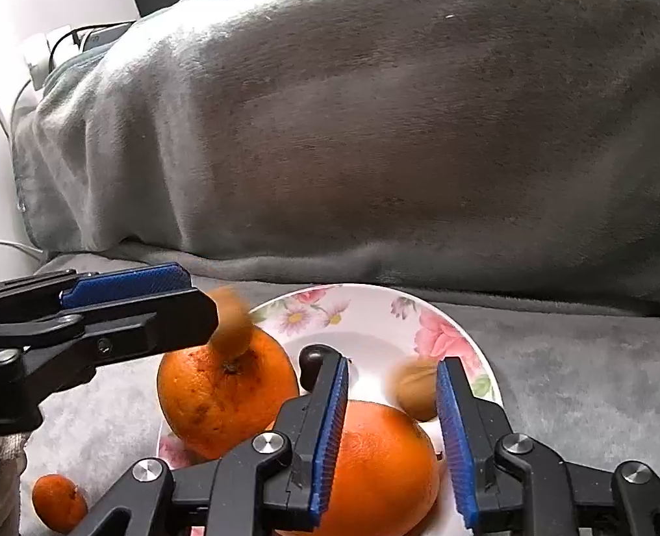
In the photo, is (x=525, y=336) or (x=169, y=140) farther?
(x=169, y=140)

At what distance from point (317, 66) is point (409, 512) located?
197 millimetres

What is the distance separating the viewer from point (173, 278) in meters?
0.17

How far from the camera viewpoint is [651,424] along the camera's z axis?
0.14 metres

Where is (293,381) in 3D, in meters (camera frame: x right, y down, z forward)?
(-0.019, 0.055, 0.191)

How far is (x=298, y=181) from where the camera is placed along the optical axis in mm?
232

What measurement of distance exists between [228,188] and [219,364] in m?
0.13

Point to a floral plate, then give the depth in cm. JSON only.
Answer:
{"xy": [438, 337], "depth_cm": 19.3}

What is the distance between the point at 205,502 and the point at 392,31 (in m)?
0.18

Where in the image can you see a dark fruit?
[316, 358]

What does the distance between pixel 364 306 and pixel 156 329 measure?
130mm

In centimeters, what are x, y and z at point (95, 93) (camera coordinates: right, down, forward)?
(-19.4, -13.7, 26.1)

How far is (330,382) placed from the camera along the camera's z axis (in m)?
0.10

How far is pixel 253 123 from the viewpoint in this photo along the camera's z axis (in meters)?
0.21

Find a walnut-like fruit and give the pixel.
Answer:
[416, 390]

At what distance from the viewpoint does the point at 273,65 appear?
18.6 centimetres

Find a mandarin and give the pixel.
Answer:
(59,501)

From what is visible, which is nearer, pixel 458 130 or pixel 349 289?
pixel 458 130

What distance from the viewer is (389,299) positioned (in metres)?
0.22

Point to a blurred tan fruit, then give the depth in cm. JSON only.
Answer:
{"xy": [231, 325], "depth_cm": 16.4}

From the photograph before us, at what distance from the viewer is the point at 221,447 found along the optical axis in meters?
0.17

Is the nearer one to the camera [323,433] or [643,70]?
[323,433]
